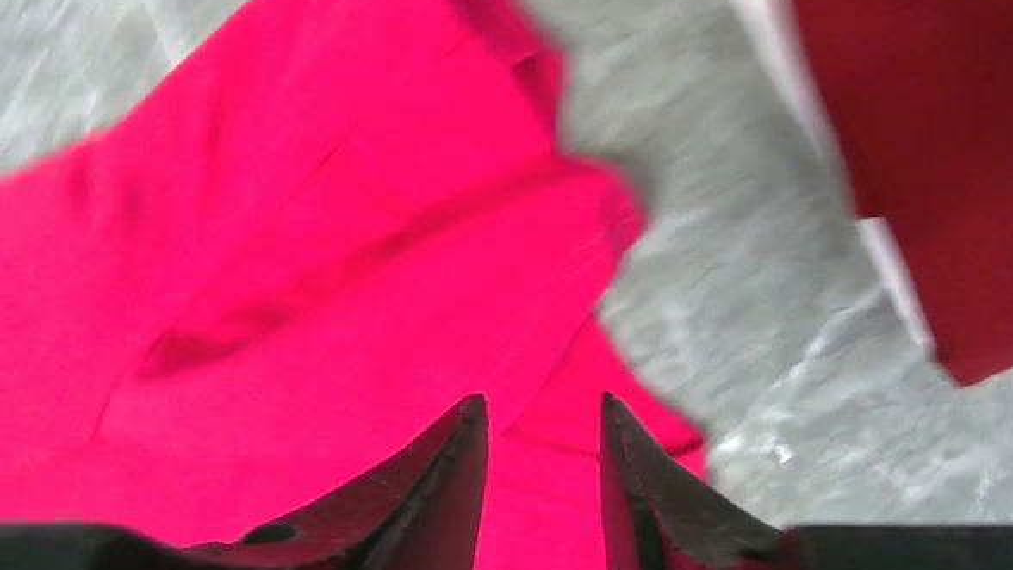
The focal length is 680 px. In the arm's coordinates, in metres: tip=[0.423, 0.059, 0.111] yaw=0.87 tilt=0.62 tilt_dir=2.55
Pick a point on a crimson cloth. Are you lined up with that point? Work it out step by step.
Crimson cloth: pixel (338, 235)
Spot straight below the gripper: (574, 317)
Offset right in the picture ≈ -0.083 m
Offset up in the picture ≈ 0.028 m
Picture right, in the arm's axes = (cos(yaw), sin(yaw)) = (cos(0.87), sin(0.87)) = (0.645, 0.764)
Picture up, in the arm's axes = (-sin(yaw), cos(yaw)) = (-0.764, 0.645)
Move = offset right × picture right + offset up × picture up = -0.083 × (0.645, 0.764) + 0.028 × (-0.764, 0.645) = (-0.075, -0.045) m
Target = tip + move = (0.423, 0.059) + (-0.075, -0.045) = (0.348, 0.014) m
Distance to move = √((-0.075)² + (-0.045)²) = 0.087 m
Lined up (within 0.02 m)? 0.087 ≥ 0.02, so no
